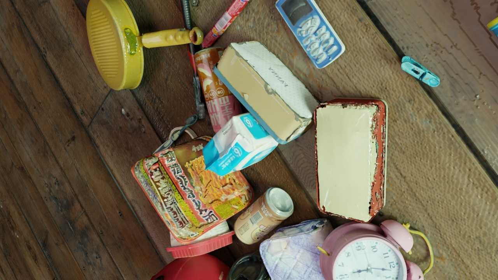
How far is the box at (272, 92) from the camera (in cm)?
54.7
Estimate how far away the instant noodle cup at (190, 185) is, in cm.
64.0
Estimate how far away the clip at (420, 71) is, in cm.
44.6
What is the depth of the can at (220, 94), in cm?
62.4
